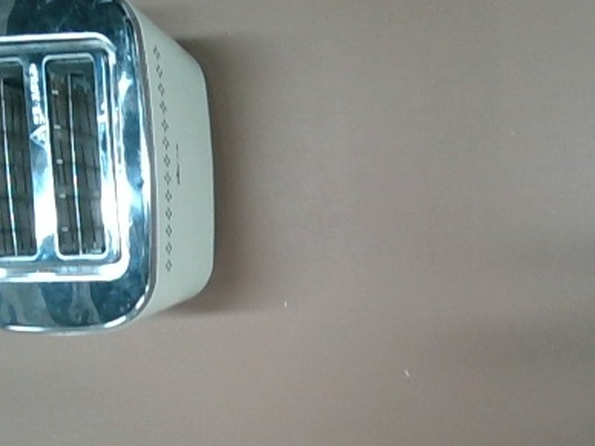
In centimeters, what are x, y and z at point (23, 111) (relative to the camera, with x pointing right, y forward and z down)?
(-21.3, 49.3, -8.6)

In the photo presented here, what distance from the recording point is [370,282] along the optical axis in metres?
0.583

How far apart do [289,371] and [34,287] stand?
25.8 cm

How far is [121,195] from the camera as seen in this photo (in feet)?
1.443

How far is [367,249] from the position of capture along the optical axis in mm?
584

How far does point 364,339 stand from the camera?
1.915ft

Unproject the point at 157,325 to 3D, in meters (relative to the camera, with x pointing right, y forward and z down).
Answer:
(-0.143, 0.616, 0.106)

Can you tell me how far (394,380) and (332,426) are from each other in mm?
80

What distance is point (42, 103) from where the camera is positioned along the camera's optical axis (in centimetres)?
45.0

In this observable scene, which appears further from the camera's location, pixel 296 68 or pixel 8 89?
pixel 296 68

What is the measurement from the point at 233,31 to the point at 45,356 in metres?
0.384

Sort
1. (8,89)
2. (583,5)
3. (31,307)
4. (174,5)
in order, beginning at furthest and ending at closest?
(174,5) > (583,5) > (8,89) > (31,307)

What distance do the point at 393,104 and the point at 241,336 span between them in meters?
0.274

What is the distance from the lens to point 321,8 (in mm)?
591

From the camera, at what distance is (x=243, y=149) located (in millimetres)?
602

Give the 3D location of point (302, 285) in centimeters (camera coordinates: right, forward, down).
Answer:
(0.6, 59.3, 6.3)

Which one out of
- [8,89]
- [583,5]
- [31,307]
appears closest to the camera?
[31,307]

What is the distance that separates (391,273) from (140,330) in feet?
0.867

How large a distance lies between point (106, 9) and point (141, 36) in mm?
27

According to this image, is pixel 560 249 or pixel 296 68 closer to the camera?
pixel 560 249

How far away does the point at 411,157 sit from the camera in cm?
57.8

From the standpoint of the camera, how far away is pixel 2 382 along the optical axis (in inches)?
25.20

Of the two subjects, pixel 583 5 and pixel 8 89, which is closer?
pixel 8 89
